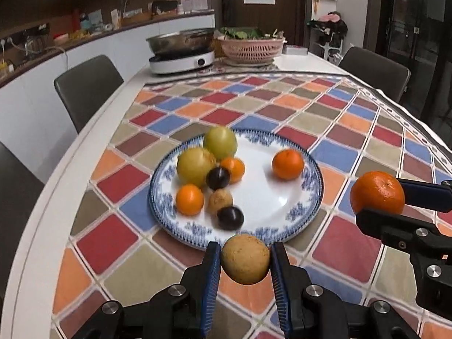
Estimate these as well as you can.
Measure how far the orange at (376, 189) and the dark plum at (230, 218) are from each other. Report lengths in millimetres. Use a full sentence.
Measured in 3D, the distance from the orange at (376, 189) to the dark plum at (230, 218) is 139 millimetres.

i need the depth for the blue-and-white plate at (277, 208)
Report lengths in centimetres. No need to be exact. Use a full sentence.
From the lens, the blue-and-white plate at (277, 208) is about 25 centimetres away.

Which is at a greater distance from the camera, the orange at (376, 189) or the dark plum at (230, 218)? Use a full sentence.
Between the dark plum at (230, 218) and the orange at (376, 189), the one that lies farther from the camera is the dark plum.

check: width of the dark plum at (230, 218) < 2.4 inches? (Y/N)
Y

